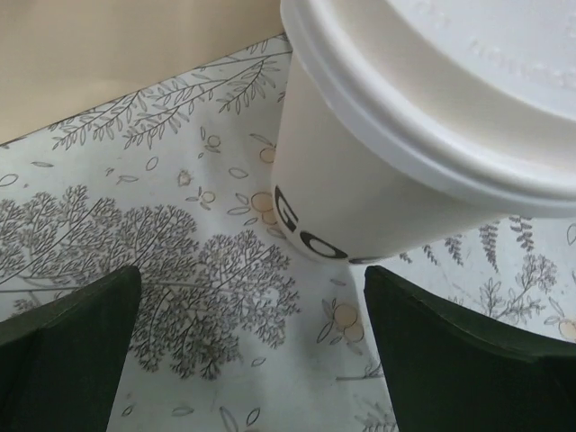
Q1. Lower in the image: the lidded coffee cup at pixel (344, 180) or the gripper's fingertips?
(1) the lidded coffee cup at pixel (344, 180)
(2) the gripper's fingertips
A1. 2

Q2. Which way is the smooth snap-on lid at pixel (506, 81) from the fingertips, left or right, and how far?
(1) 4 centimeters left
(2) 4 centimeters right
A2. 2

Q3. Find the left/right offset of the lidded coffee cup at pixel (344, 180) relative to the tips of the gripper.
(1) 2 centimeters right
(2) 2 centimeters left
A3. 1

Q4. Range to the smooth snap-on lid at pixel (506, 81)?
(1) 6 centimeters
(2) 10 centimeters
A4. 1

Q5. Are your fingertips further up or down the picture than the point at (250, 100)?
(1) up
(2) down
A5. 2

